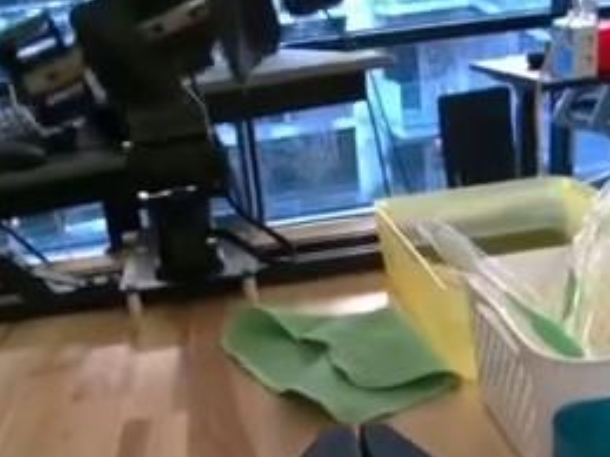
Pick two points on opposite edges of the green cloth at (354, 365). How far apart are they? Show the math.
Real span ~ 14.8 cm
Opposite edges: (241, 365), (443, 365)
Apparent span = 443 - 241 = 202 px
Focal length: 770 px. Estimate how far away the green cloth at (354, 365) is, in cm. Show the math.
Distance = focal length * real span / apparent span = 770 * 14.8 / 202 = 56.4 cm
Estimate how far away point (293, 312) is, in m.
0.65
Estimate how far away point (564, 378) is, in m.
0.34
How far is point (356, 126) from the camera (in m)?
3.81
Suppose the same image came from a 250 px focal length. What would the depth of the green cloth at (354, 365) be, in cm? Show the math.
Distance = focal length * real span / apparent span = 250 * 14.8 / 202 = 18.3 cm
